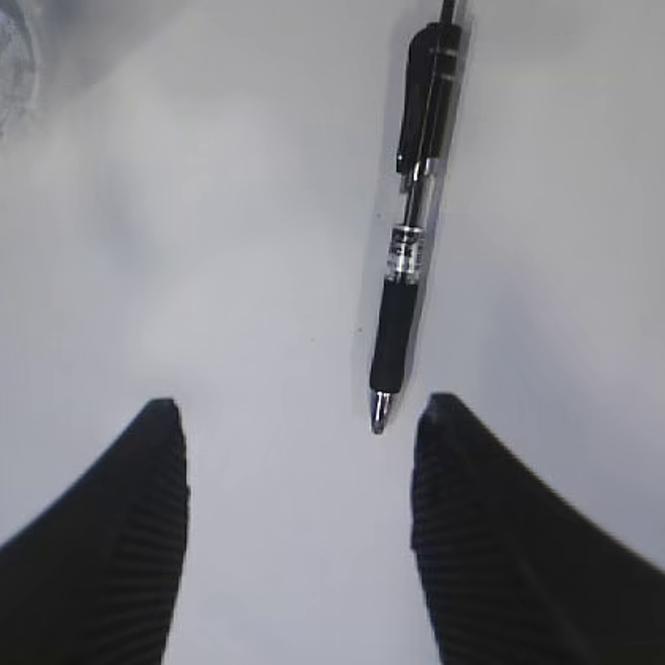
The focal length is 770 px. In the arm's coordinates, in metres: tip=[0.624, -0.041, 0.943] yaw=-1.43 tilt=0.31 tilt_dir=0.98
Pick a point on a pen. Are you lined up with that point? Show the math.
Pen: at (433, 57)
Spot straight below the gripper: (387, 239)
Gap right in the image ≈ 0.013 m
Gap up in the image ≈ 0.060 m
Image right, in the arm's axes = (cos(yaw), sin(yaw)) = (cos(-1.43), sin(-1.43)) = (0.140, -0.990)
Image up, in the arm's axes = (-sin(yaw), cos(yaw)) = (0.990, 0.140)
Move = gap right · image right + gap up · image up = 0.013 · (0.140, -0.990) + 0.060 · (0.990, 0.140) = (0.061, -0.004) m
Goal = tip + move = (0.624, -0.041) + (0.061, -0.004) = (0.685, -0.045) m
Length of the move = √(0.061² + (-0.004)²) = 0.061 m
Lined up (within 0.02 m)? 0.061 ≥ 0.02, so no
